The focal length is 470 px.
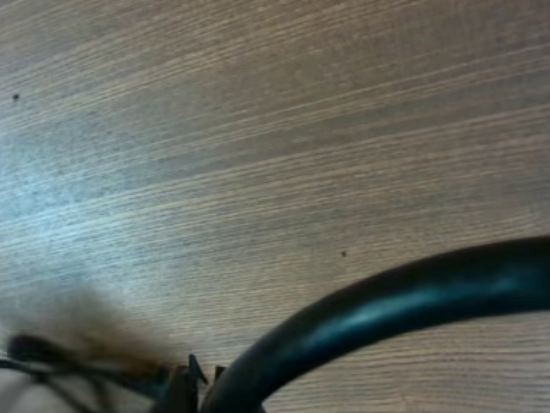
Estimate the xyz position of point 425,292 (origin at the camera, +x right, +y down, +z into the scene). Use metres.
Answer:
(0.016, 0.009, 0.052)

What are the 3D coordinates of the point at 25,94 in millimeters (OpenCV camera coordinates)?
(-159, -72, 280)

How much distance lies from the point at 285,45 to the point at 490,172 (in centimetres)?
11.9

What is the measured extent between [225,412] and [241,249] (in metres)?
0.20

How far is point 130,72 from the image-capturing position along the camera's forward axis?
267 mm

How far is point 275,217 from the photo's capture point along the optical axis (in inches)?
10.18

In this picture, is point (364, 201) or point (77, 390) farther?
point (77, 390)

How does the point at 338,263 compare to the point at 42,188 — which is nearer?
the point at 338,263

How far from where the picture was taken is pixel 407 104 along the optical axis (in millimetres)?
243

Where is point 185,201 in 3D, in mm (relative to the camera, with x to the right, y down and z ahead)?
(-52, -3, 267)

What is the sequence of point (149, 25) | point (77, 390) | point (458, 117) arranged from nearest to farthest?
point (458, 117), point (149, 25), point (77, 390)

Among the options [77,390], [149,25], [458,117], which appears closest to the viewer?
[458,117]

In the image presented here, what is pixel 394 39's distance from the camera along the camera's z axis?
0.795ft

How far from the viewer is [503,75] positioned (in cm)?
23.5

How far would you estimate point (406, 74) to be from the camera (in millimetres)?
242

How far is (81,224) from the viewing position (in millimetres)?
280

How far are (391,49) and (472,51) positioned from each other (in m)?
0.04

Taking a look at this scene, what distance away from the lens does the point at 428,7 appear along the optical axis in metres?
0.24

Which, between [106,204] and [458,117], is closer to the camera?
[458,117]

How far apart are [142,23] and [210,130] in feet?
0.24

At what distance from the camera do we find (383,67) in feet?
0.80

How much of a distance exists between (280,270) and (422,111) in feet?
0.35

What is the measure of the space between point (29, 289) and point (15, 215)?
0.163 feet
